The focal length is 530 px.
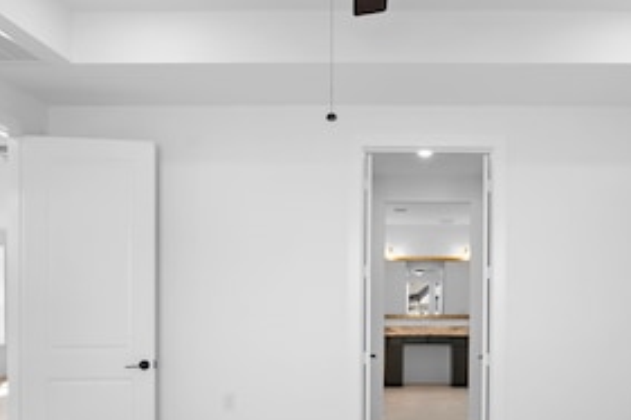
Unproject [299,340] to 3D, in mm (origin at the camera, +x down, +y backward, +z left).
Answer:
(865, -3463, 74)

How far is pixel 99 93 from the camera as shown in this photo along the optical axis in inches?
147

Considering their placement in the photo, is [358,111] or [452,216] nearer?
[358,111]

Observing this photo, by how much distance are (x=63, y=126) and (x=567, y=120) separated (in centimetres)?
323

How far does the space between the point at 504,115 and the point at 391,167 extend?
2.11 meters

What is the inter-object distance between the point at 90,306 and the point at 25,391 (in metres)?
0.63

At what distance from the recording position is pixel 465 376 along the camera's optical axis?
711 centimetres

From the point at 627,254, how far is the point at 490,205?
941 mm

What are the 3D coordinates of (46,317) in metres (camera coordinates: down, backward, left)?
(0.69, -3.53, 1.55)

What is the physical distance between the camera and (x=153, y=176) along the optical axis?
11.9 feet

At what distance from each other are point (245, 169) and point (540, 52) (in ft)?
6.32

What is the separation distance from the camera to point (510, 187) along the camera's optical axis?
10.9 ft

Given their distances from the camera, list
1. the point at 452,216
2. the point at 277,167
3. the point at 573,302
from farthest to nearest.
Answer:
the point at 452,216
the point at 277,167
the point at 573,302

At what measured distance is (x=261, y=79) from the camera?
3349 mm

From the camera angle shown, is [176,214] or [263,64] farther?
[176,214]

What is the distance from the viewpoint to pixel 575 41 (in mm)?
2797

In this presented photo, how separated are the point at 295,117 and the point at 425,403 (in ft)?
13.2

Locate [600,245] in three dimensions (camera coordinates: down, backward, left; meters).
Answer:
(0.22, -3.12, -1.84)

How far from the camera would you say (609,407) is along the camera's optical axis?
292 centimetres

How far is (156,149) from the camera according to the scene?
375 centimetres

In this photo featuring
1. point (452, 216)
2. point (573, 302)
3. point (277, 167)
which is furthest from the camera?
point (452, 216)

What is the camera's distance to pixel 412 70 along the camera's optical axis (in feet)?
10.0
